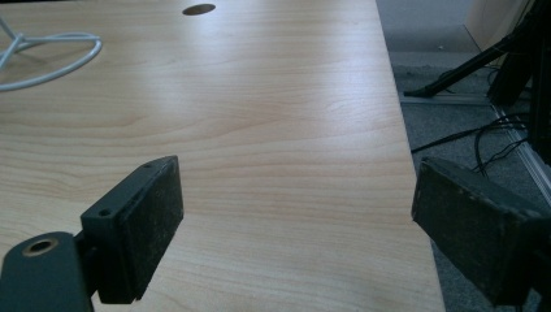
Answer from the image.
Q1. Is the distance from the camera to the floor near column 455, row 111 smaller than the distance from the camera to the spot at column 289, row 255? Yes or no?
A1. no

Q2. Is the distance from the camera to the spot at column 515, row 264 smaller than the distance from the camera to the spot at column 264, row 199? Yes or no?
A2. yes

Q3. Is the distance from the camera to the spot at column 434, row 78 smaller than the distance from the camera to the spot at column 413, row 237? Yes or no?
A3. no

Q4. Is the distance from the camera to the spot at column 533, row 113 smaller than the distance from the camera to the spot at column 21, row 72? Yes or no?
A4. no

